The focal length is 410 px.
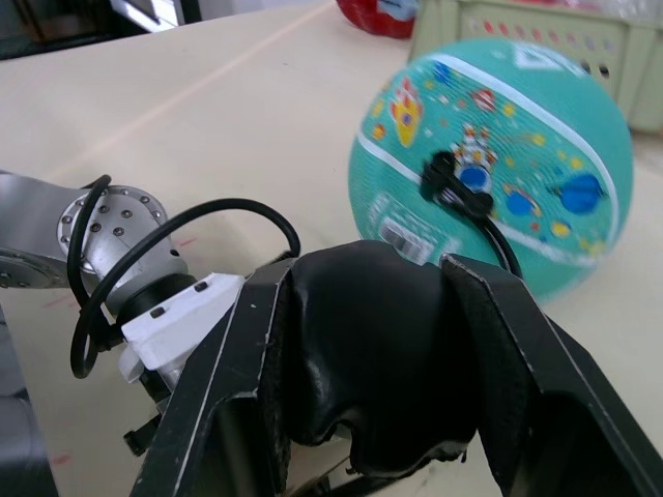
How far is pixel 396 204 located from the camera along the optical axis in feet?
0.757

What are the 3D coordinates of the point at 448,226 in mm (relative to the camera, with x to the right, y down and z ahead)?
(65, -10, 221)

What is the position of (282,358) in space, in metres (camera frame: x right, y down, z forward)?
(-0.008, 0.020, 0.071)

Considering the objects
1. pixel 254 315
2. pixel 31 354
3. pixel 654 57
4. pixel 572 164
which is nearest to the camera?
pixel 254 315

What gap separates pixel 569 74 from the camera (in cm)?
21.0

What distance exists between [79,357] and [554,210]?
0.822 feet

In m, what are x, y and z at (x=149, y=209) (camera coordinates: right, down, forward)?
(-0.105, -0.020, 0.237)

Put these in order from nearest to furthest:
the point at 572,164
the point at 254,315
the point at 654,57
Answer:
the point at 254,315
the point at 572,164
the point at 654,57

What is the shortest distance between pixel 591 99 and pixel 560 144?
0.033m

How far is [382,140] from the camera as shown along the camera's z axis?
0.236 m

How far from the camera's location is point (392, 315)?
7.6cm

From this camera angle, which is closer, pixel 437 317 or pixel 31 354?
pixel 437 317

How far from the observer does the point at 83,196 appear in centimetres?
23.3

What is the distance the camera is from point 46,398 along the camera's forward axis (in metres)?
0.240

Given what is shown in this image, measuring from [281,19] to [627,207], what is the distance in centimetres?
69.8

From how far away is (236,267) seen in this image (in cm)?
31.0

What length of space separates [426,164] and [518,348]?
0.178 metres

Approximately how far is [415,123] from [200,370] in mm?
205

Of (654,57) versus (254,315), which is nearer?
(254,315)

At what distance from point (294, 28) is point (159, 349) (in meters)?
0.680

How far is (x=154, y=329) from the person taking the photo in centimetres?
17.0

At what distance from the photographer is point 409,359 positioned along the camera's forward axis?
7.2 cm

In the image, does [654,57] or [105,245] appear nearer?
[105,245]
